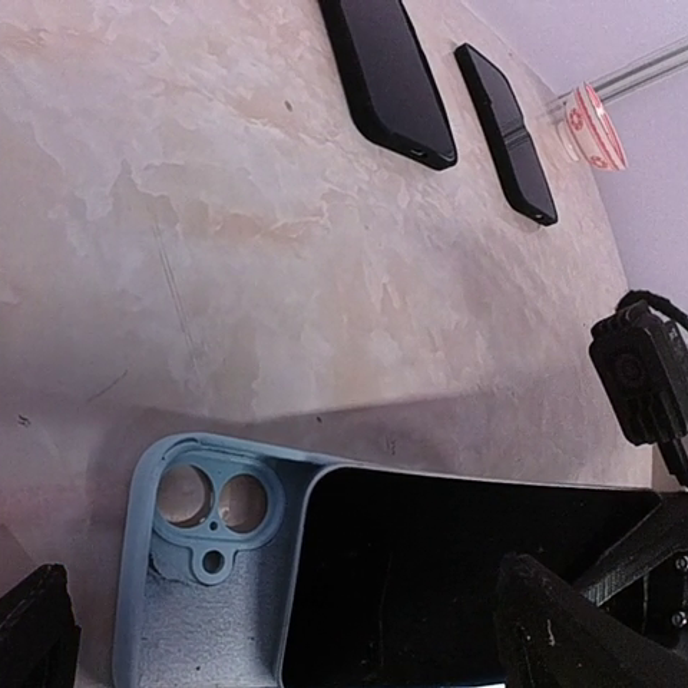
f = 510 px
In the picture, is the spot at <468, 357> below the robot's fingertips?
no
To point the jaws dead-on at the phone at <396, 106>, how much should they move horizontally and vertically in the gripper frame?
5.7 cm right; 9.3 cm up
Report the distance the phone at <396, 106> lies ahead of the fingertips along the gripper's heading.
19.0 cm
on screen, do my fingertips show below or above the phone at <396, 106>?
below
